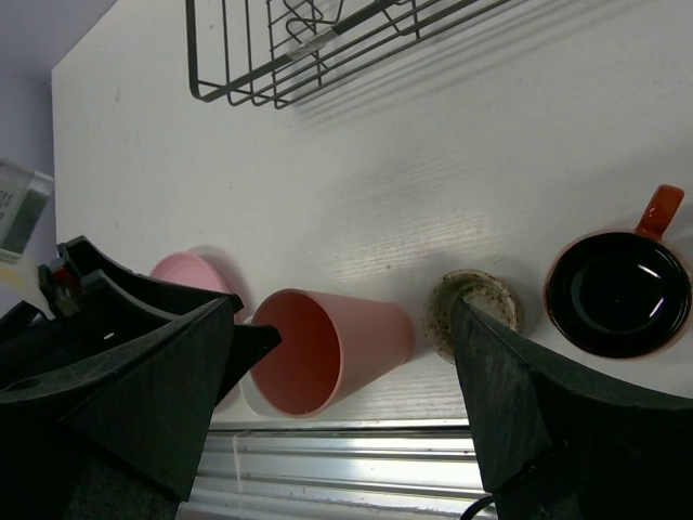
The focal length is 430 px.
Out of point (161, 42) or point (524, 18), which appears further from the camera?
point (161, 42)

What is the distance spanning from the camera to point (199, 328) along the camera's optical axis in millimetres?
120

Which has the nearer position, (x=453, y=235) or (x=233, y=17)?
(x=453, y=235)

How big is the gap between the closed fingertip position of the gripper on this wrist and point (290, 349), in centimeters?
19.6

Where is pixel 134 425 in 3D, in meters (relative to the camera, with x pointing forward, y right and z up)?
(0.086, -0.045, -0.034)

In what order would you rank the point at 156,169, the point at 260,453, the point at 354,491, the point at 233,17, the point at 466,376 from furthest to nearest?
the point at 156,169, the point at 233,17, the point at 260,453, the point at 354,491, the point at 466,376

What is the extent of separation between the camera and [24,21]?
751 millimetres

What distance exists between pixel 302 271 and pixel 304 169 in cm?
11.0

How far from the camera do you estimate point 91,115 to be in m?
0.76

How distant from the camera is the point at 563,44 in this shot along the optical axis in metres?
0.32

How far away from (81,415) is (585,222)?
322mm

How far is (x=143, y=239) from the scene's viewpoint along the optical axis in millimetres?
636

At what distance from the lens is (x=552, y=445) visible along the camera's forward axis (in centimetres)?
7.2

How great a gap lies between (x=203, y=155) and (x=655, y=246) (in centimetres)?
51.3

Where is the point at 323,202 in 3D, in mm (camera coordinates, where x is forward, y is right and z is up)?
(444, -33, 58)

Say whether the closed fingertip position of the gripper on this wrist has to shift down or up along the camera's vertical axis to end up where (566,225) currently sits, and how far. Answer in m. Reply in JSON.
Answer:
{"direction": "up", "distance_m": 0.042}

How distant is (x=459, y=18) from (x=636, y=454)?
0.40 metres

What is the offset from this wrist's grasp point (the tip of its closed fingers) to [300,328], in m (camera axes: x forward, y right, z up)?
(0.189, -0.038, -0.038)

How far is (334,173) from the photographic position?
0.44m

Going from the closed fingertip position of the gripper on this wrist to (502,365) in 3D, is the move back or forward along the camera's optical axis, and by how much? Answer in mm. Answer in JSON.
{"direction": "back", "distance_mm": 53}

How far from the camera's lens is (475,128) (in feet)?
1.17

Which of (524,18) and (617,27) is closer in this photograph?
(617,27)

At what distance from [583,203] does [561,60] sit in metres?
0.11

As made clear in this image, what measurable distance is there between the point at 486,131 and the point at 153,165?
1.643 feet

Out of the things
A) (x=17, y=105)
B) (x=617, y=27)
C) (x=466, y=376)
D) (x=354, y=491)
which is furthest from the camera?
(x=17, y=105)

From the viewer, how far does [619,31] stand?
0.30 metres

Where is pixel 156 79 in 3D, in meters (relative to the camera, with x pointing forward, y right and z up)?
(0.643, -0.303, 0.272)
